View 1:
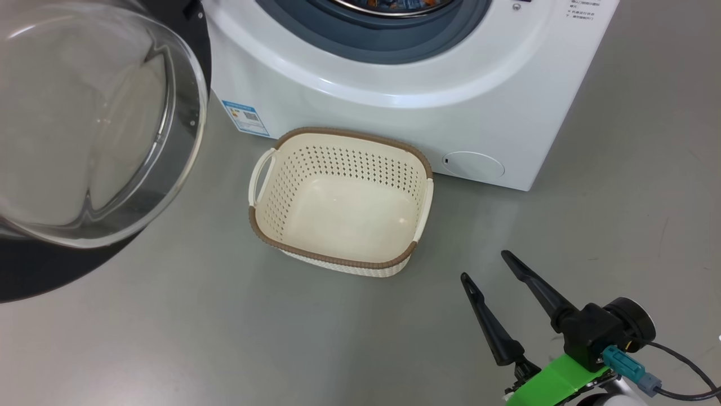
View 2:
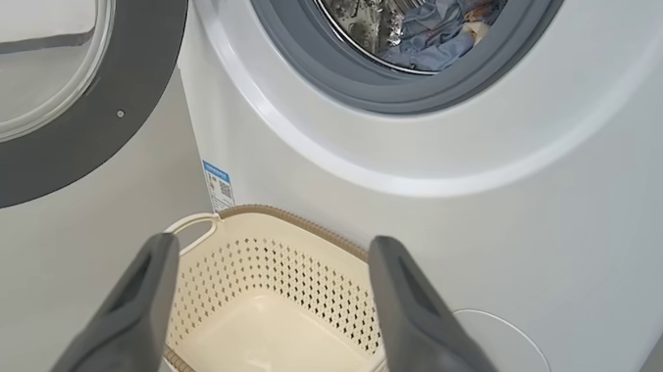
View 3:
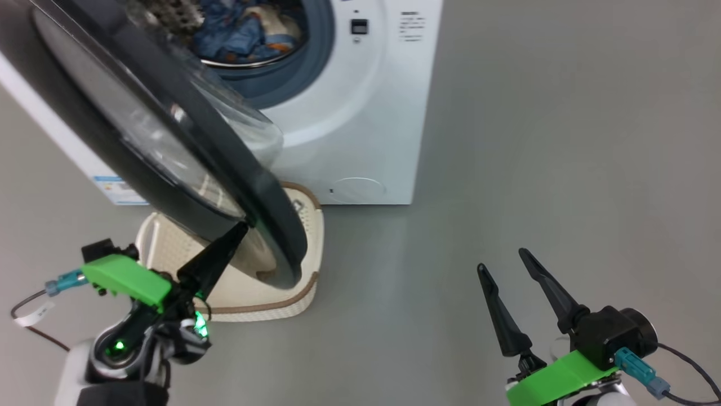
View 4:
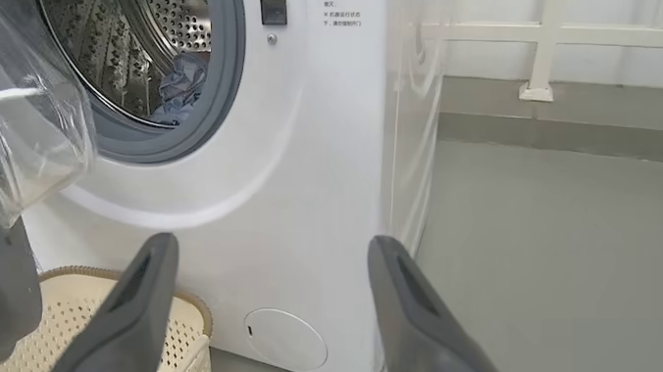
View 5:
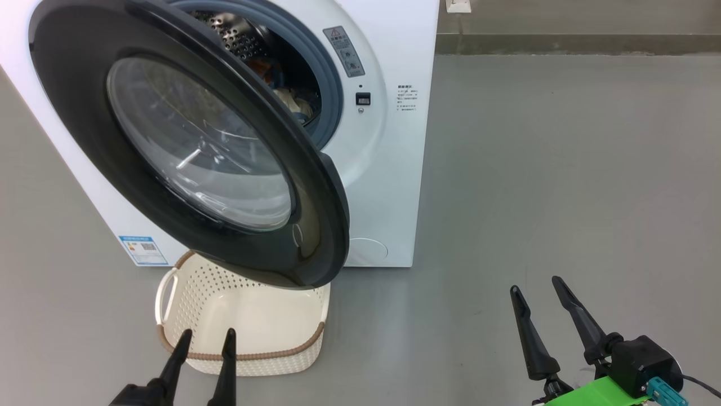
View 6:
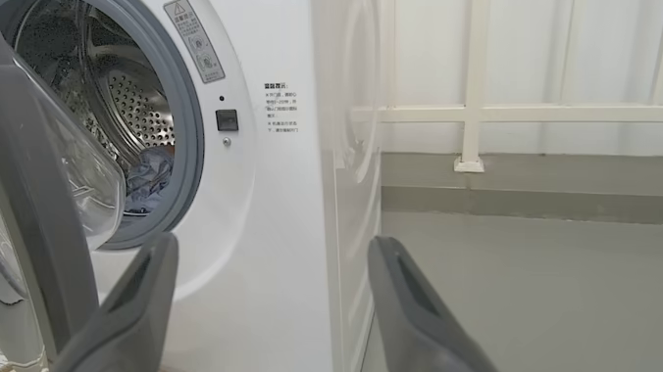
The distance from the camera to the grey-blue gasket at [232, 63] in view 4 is 401 mm.
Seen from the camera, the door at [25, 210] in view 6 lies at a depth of 225 mm.
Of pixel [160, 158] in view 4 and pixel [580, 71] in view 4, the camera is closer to pixel [160, 158] in view 4.
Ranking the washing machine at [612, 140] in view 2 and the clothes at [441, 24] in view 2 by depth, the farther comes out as the clothes.
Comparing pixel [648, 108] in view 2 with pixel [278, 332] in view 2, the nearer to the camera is pixel [648, 108] in view 2.
